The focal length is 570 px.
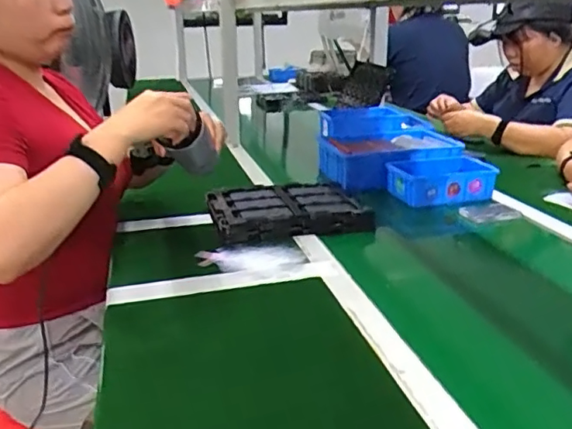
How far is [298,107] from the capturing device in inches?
85.91

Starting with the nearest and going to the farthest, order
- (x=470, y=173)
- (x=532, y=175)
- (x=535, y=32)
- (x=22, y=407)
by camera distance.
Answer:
(x=22, y=407), (x=470, y=173), (x=532, y=175), (x=535, y=32)

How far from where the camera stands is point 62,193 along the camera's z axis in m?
0.730

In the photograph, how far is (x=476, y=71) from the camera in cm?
267.7

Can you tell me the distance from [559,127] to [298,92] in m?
1.136

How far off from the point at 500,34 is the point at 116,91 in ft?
5.168

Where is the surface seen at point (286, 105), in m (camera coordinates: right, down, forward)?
(0.002, -0.422, 2.221)

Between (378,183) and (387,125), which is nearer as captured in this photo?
(378,183)

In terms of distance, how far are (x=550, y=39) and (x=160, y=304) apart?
139.8 cm

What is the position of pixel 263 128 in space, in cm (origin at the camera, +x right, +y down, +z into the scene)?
(-10.1, -38.3, 254.4)

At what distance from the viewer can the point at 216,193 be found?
1.118 meters

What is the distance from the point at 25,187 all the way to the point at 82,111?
34.7 cm

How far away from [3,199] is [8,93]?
8.24 inches

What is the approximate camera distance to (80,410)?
3.008 feet

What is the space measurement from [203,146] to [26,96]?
28.0 cm

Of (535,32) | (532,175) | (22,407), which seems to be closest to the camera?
(22,407)

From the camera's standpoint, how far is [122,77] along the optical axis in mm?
2690

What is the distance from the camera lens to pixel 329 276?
852mm

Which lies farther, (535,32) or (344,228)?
(535,32)

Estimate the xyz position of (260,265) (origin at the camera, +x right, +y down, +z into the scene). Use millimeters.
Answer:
(-40, 79, 877)

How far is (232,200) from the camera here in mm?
1103

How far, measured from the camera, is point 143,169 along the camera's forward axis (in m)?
1.108

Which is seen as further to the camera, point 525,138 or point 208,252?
point 525,138
